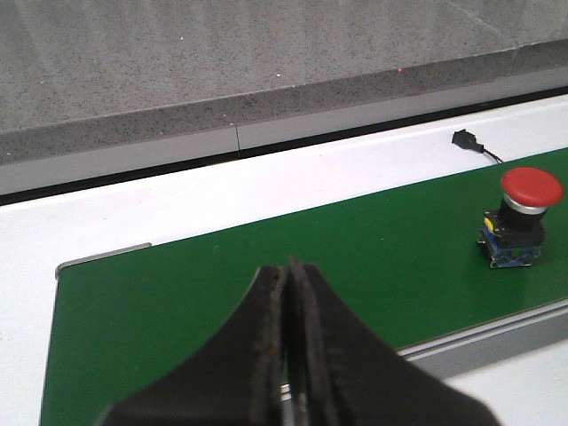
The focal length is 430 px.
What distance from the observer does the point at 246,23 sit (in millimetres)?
666

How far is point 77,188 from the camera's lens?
0.544 m

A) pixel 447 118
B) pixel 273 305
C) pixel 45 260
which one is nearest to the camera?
pixel 273 305

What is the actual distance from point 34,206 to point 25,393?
0.241 metres

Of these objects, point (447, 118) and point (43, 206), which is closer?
point (43, 206)

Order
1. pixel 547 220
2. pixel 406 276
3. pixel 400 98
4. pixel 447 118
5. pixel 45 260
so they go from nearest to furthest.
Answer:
pixel 406 276 → pixel 547 220 → pixel 45 260 → pixel 400 98 → pixel 447 118

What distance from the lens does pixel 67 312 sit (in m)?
0.331

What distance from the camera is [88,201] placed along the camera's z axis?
1.721ft

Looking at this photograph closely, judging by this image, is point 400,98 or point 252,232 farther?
point 400,98

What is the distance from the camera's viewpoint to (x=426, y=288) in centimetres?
32.7

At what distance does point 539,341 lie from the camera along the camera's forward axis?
0.347 m

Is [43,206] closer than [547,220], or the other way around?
[547,220]

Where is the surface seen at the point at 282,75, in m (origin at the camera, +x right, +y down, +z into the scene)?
(-0.003, -0.145, 0.537)

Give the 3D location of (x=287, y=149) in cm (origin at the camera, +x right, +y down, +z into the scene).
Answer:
(0.3, -5.9, 58.8)

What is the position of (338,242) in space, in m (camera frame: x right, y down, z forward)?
(0.045, 0.042, 0.367)

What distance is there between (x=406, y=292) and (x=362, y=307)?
36 millimetres

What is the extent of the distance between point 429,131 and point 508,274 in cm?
30.5

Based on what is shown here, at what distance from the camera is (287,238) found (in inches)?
14.78

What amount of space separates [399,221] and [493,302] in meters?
0.099

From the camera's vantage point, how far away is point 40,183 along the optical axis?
53.2 centimetres

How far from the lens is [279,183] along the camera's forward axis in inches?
20.99

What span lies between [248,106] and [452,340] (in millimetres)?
341

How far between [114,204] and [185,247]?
0.622 ft
